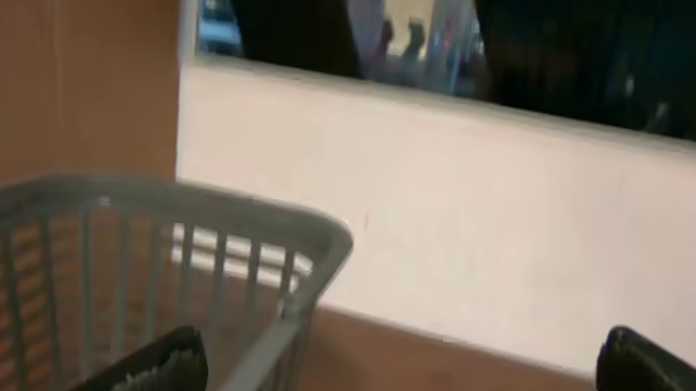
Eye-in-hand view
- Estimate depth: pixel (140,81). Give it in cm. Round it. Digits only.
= 74
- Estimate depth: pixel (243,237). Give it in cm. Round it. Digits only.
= 47
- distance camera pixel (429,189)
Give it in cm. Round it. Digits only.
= 74
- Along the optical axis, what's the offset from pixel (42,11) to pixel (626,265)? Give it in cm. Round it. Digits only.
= 10
